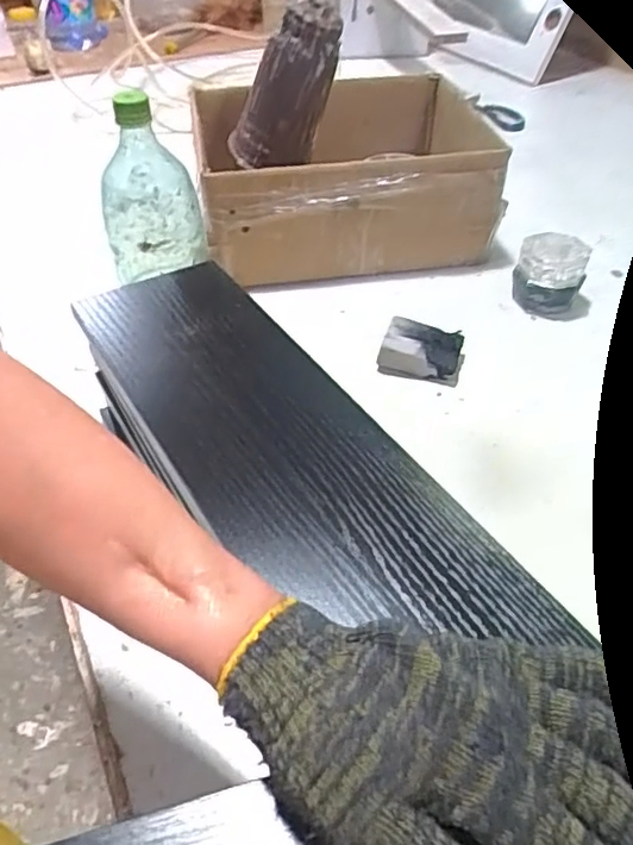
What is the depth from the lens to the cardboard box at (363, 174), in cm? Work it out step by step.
Edges: (197, 180), (509, 162)
Physical span parallel to the image plane ≈ 36.3 cm
Span in the image = √((509 − 197)² + (180 − 162)²) = 313 px
Focal length ≈ 670 px
Distance = focal length × physical span ÷ span in the image = 670 × 36.3 ÷ 313 = 77.7 cm
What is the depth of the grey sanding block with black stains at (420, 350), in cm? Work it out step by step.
Edges: (381, 341), (462, 362)
Physical span parallel to the image plane ≈ 7.6 cm
Span in the image = √((462 − 381)² + (362 − 341)²) = 84 px
Distance = focal length × physical span ÷ span in the image = 670 × 7.6 ÷ 84 = 60.6 cm
